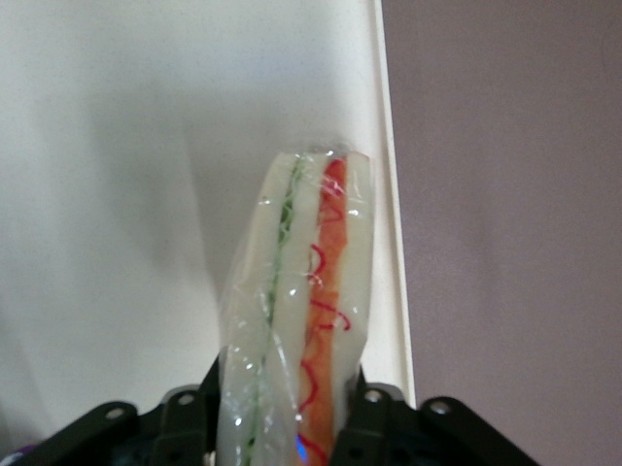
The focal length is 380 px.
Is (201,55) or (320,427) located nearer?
(320,427)

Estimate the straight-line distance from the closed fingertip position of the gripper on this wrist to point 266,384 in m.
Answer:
0.04

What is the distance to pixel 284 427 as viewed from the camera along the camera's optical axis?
0.362 feet

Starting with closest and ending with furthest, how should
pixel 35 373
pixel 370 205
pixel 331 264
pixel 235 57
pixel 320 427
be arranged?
1. pixel 320 427
2. pixel 331 264
3. pixel 370 205
4. pixel 235 57
5. pixel 35 373

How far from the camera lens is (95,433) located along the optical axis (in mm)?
92

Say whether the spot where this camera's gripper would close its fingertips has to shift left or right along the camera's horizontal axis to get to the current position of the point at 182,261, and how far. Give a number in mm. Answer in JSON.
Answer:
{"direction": "left", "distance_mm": 65}

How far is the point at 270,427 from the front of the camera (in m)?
0.11

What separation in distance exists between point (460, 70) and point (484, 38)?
19 mm

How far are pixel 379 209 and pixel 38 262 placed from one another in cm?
19.7

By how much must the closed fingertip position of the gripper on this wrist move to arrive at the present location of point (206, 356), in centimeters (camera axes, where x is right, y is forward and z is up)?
(-5.4, 6.5, -1.9)

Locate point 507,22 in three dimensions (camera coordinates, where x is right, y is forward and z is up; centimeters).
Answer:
(9.8, 18.8, 10.7)

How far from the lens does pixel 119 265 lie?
212 mm

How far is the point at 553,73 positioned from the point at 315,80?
0.12m

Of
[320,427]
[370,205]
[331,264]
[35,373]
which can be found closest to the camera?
[320,427]

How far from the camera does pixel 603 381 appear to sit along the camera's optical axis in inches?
8.53

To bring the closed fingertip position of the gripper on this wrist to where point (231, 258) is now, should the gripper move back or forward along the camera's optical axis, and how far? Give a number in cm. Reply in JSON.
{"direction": "forward", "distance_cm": 5.5}

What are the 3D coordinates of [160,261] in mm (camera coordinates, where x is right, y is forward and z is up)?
(-87, 211, -16)

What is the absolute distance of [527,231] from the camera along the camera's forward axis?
0.20 m

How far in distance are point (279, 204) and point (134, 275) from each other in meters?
0.11

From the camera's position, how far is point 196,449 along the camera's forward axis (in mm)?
81

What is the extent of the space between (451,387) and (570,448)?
0.08 m

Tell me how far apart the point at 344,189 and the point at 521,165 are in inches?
4.20

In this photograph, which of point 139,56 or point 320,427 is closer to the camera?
point 320,427

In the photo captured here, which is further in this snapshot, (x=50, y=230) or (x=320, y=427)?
(x=50, y=230)

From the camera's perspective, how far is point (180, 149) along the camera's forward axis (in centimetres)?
20.2

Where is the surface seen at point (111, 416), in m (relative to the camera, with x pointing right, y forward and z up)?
(-0.054, 0.098, -0.048)

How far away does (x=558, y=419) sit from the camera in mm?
221
